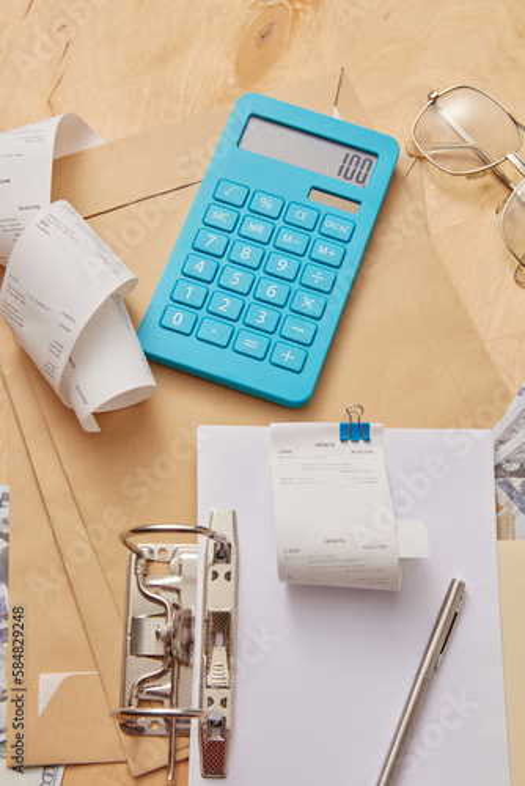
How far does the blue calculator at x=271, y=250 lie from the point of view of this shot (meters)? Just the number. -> 0.669
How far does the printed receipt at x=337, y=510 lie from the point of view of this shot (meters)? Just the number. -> 0.633
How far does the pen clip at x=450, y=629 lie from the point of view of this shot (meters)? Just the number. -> 0.638
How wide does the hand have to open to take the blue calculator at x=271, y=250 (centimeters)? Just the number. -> 8.9
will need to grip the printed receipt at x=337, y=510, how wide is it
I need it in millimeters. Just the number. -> 60
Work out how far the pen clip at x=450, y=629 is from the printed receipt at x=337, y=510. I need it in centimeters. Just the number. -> 8.0
